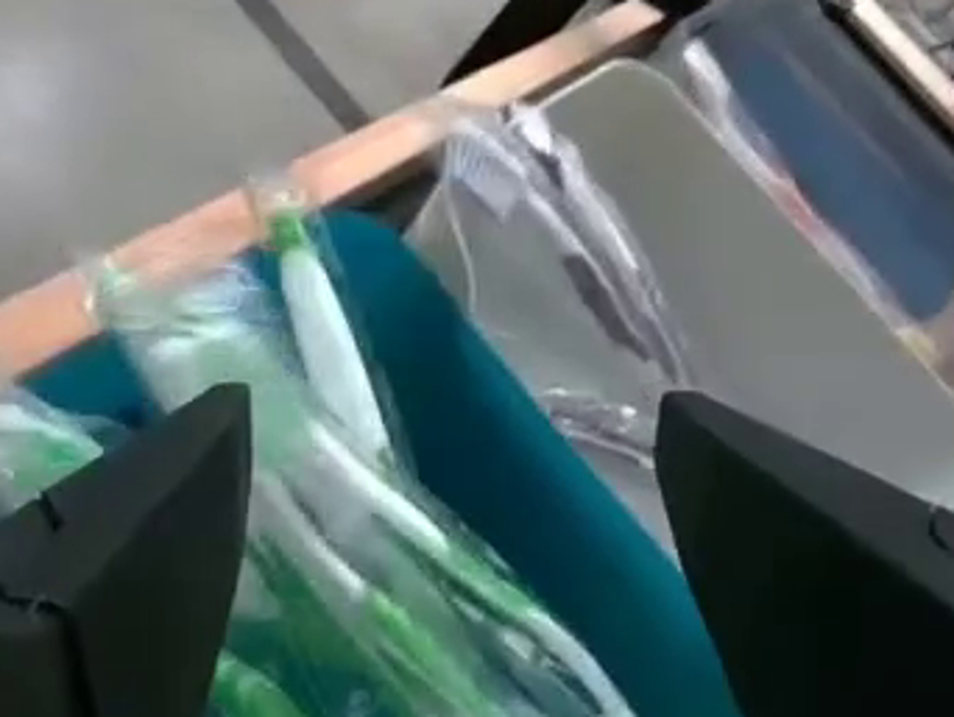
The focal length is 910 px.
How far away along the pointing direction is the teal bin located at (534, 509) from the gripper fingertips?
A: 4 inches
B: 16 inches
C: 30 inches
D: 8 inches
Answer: A: 4 inches
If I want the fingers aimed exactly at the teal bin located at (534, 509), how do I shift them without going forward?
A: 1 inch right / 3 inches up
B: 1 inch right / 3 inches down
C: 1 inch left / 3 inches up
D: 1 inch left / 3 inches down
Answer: B: 1 inch right / 3 inches down
